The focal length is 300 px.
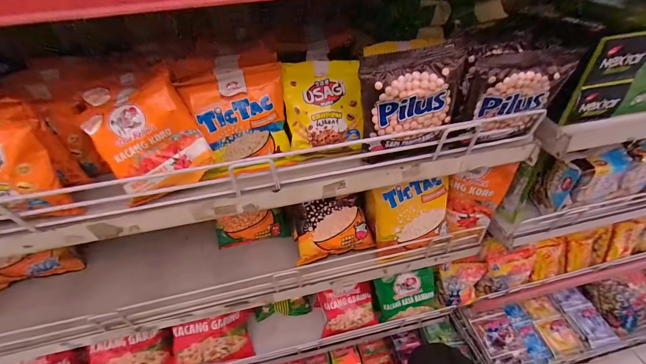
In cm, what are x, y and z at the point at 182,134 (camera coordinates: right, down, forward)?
(-13.9, -4.7, 29.6)

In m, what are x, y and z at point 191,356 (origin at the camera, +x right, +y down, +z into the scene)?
(-0.247, 0.328, 0.565)

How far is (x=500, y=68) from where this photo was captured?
0.281m

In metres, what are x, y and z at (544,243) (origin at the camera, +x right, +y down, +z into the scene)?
(0.464, 0.130, 0.630)

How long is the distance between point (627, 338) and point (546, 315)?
21.0 cm

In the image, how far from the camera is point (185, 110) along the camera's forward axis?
288 millimetres

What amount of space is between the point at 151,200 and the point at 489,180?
423 millimetres

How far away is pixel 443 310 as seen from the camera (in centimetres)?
62.8

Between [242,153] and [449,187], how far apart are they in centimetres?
30.7

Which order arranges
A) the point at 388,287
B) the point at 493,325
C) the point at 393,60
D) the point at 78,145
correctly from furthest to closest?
the point at 493,325 → the point at 388,287 → the point at 78,145 → the point at 393,60

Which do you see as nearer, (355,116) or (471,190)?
(355,116)

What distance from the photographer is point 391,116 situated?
29.3cm

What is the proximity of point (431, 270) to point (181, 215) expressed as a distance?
491mm

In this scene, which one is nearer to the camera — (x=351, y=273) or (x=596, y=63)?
(x=596, y=63)

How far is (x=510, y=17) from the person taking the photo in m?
0.344

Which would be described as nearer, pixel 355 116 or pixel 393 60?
pixel 393 60

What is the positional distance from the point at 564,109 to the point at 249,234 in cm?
46.0

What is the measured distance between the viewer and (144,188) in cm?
28.6

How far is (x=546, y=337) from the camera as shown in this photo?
78.7 centimetres

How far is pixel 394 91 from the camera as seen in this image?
0.271 metres

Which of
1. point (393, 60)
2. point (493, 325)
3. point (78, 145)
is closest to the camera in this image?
point (393, 60)

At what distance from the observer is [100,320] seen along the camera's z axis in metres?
0.403

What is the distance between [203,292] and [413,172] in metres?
0.335
